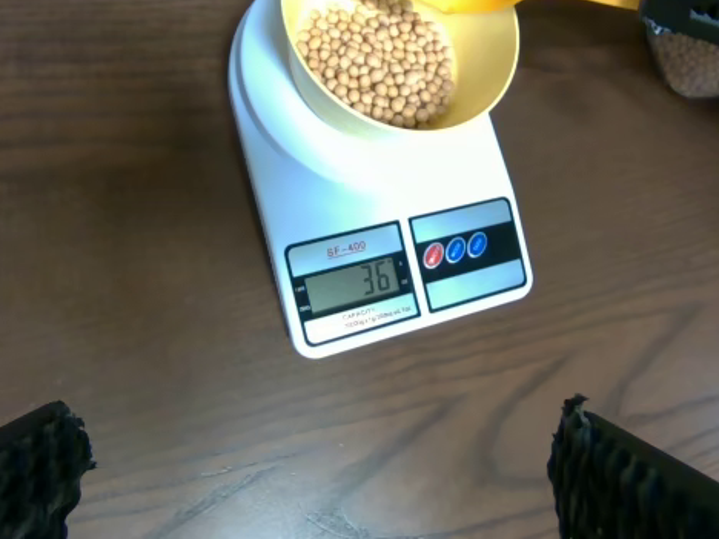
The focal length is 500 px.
How far is the white scale at [389, 211] laterally from where the fingertips are? Reply in plain English.
=> To line the gripper up with the white scale at [389, 211], it needs to move 3.7 centimetres to the right.
quick check: the pale yellow bowl at [481, 33] left or right of the tool tip
Reply in plain English.
=> From the hand's current position, the pale yellow bowl at [481, 33] is to the right.
In the robot's wrist image, does the tool tip move up or down to aim at the pale yellow bowl at [481, 33]? Reply in plain English.
=> From the wrist cam's viewpoint, getting the tool on the pale yellow bowl at [481, 33] means going up.
